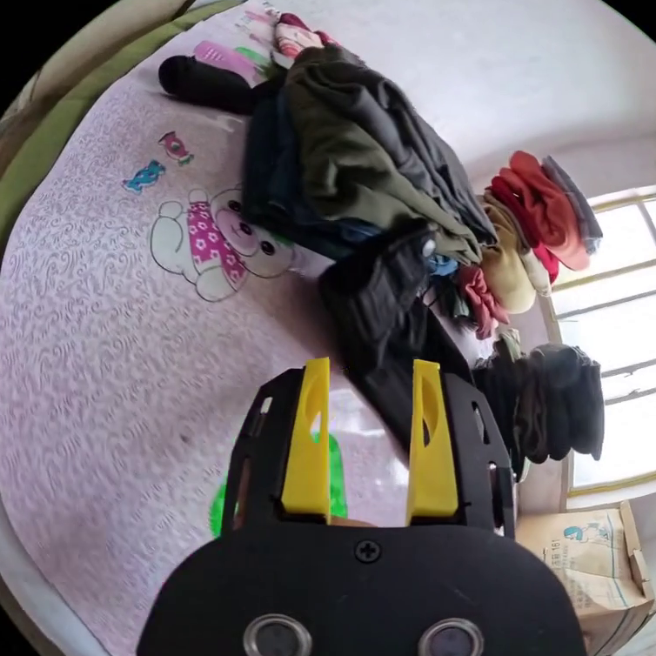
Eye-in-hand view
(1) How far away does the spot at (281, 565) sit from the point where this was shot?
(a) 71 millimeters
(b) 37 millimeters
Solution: (b)
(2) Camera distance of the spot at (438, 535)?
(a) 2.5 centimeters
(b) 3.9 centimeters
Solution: (b)
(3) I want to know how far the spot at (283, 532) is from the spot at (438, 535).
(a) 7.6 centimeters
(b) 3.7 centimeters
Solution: (b)
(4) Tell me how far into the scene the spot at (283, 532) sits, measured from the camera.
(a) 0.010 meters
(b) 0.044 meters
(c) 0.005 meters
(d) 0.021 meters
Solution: (b)
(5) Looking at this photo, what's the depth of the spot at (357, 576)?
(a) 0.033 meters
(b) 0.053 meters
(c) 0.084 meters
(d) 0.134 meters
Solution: (a)
